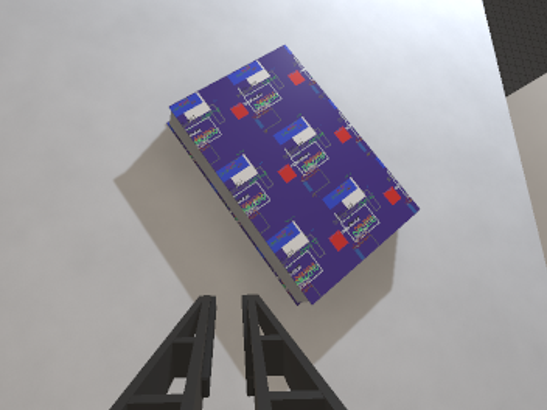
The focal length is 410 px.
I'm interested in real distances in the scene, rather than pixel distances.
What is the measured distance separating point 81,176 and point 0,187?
0.054 meters

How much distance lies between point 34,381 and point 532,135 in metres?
0.785

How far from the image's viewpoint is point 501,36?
187.6cm

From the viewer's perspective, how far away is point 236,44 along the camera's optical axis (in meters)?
0.354

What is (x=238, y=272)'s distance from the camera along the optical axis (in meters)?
0.304

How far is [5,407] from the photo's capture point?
24.1cm

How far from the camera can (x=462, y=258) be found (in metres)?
0.365

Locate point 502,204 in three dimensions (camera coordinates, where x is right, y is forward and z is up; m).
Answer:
(0.204, 0.394, 0.003)

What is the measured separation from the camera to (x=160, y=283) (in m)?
0.285

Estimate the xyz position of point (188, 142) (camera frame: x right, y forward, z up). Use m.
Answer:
(-0.066, 0.302, 0.049)

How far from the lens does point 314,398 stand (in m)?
0.077

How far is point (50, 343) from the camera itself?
25.6cm

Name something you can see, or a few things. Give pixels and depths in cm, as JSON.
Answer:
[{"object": "book", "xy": [291, 171], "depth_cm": 30.5}]

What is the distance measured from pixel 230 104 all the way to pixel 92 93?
0.112 meters
